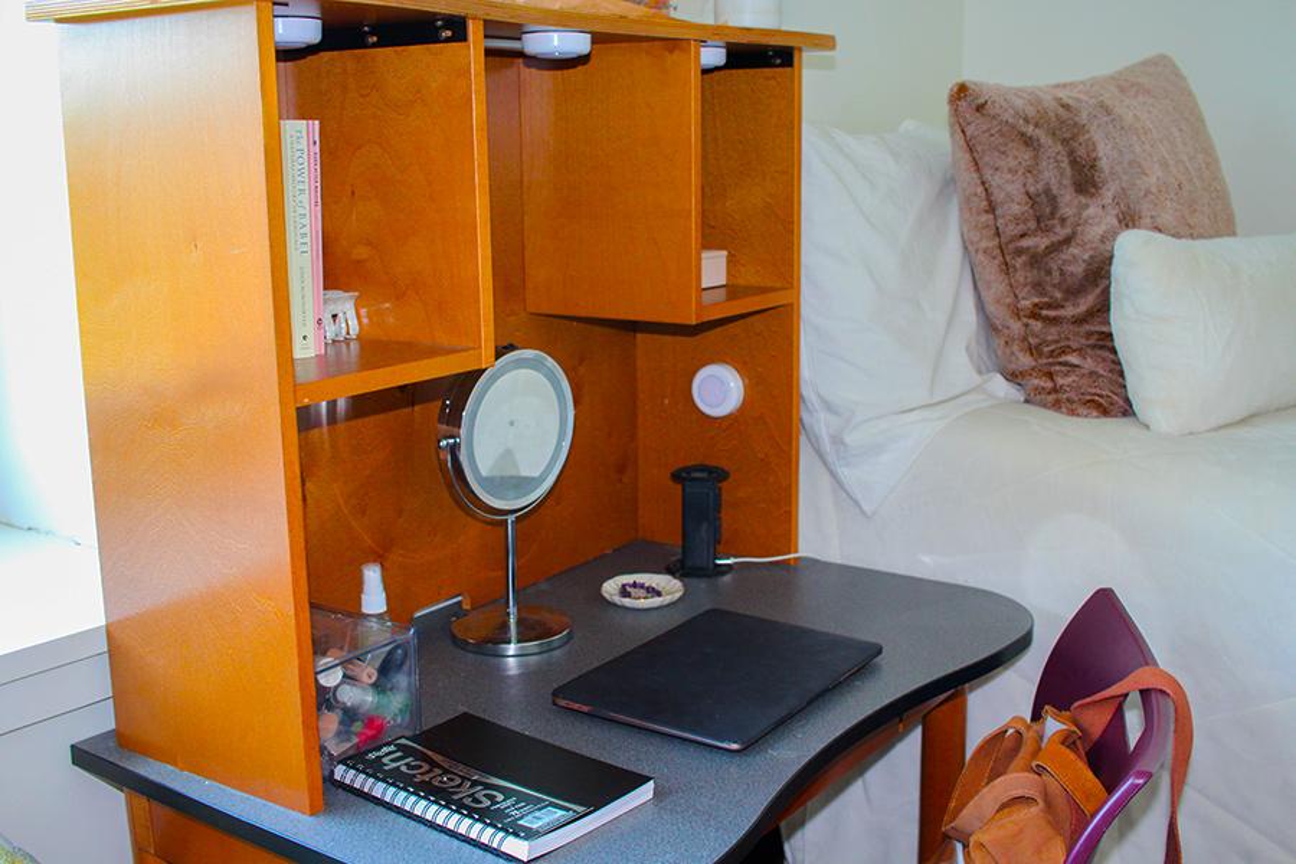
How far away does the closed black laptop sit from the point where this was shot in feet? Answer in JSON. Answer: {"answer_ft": 7.2}
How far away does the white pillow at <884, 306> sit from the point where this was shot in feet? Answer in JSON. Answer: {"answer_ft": 8.8}
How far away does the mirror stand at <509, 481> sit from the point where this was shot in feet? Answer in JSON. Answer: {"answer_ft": 7.6}
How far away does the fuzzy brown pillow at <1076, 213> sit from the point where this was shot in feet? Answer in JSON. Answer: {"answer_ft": 8.7}
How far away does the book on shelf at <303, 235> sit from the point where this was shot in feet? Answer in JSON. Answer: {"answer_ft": 6.5}
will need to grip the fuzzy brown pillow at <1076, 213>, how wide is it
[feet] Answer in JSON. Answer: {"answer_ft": 1.4}
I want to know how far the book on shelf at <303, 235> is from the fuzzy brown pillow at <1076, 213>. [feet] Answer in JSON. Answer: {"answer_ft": 3.6}
